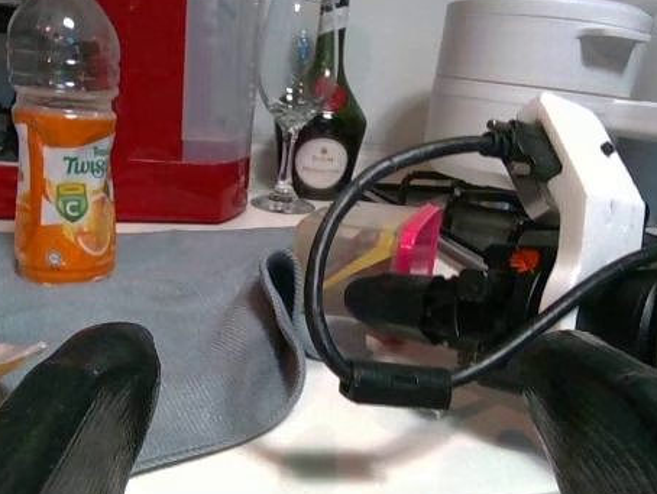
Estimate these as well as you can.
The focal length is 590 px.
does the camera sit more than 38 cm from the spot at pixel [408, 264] no
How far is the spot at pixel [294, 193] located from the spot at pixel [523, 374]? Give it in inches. 20.2 in
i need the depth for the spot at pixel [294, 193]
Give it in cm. 60.6 cm
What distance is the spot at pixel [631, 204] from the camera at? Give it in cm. 21.2 cm
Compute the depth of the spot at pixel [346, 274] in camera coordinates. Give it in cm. 30.3 cm
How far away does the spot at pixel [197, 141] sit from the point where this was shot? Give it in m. 0.480 m
